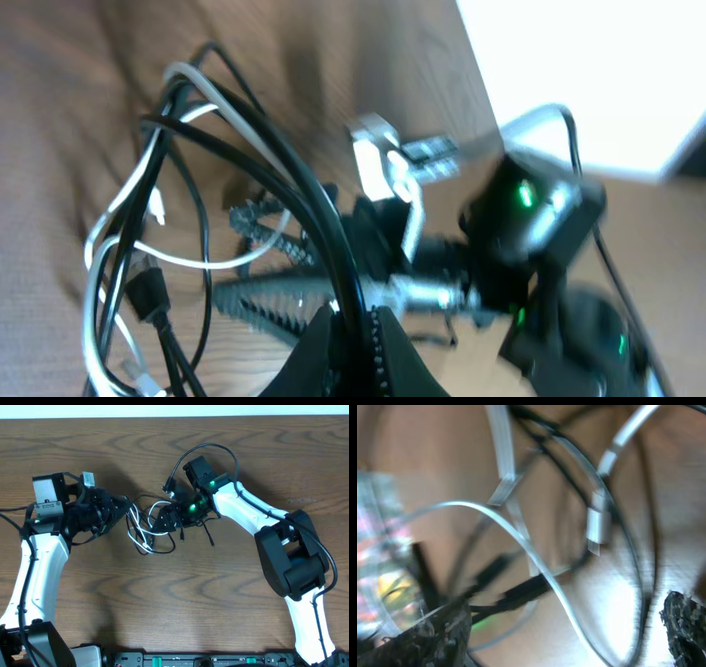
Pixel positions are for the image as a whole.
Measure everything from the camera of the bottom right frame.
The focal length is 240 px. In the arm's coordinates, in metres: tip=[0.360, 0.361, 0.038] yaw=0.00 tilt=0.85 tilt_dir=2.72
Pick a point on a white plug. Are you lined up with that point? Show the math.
White plug: at (597, 525)
Where the gripper would land if it went straight down: (622, 593)
Offset right in the image ≈ -0.016 m
Offset up in the image ≈ 0.036 m
Image right, in the arm's axes = (cos(yaw), sin(yaw)) = (cos(0.00), sin(0.00)) = (1.000, 0.000)
Image up, in the arm's axes = (-sin(yaw), cos(yaw)) = (0.000, 1.000)
Move = offset right · image right + offset up · image up = -0.016 · (1.000, 0.000) + 0.036 · (0.000, 1.000) = (-0.016, 0.036) m
New position = tip + move = (0.360, 0.361) + (-0.016, 0.036) = (0.344, 0.397) m
Length of the move = √((-0.016)² + 0.036²) = 0.039 m
Lined up (within 0.02 m)? 0.039 ≥ 0.02, so no
